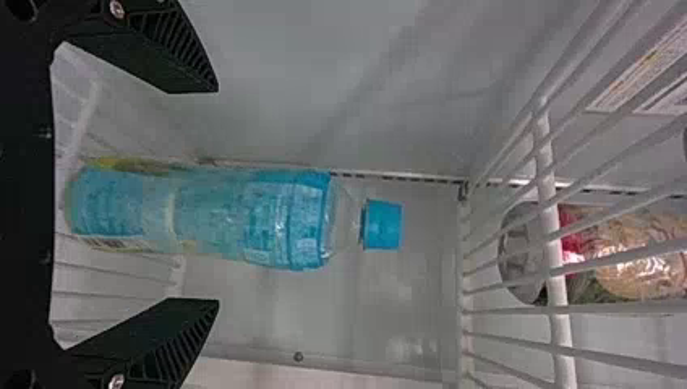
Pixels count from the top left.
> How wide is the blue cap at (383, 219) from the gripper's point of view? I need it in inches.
about 0.9 inches
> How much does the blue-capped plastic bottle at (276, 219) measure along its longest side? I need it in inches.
about 7.9 inches
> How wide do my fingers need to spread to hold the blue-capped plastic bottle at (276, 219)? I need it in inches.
about 2.1 inches
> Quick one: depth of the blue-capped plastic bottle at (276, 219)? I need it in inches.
about 7.7 inches
